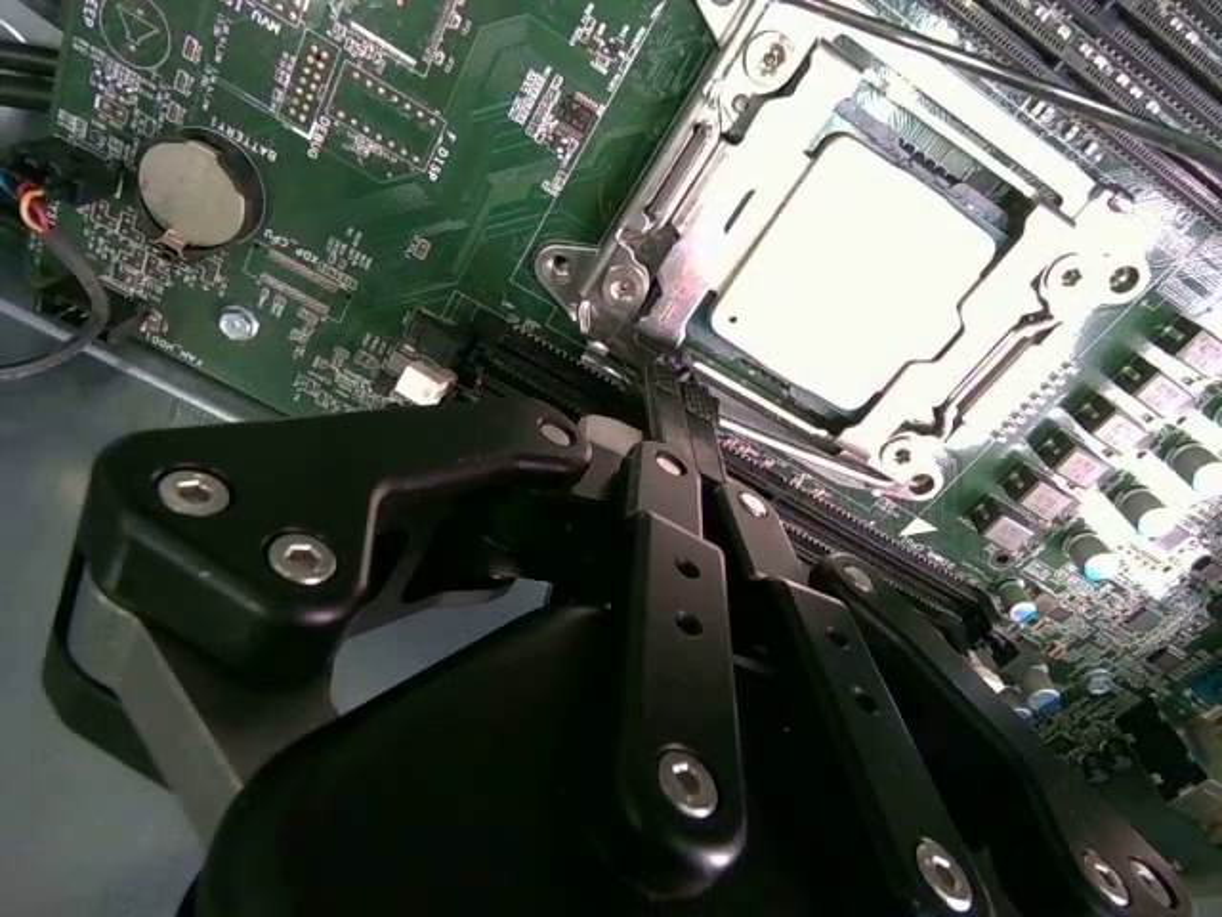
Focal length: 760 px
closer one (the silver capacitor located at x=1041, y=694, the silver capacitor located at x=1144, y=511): The silver capacitor located at x=1144, y=511.
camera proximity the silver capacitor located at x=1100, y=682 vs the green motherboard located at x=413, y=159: The green motherboard.
